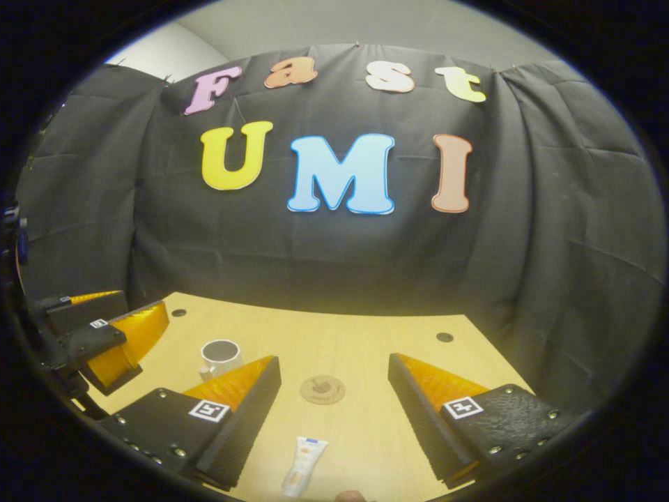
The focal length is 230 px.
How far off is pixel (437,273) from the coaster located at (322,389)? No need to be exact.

59 centimeters

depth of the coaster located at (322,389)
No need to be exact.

38 centimeters

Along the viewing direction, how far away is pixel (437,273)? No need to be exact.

75 centimeters

